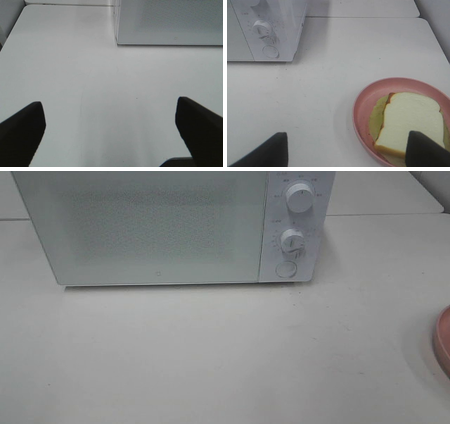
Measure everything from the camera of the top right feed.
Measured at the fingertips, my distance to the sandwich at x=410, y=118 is 11 inches.
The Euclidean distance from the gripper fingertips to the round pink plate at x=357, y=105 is 12 inches.
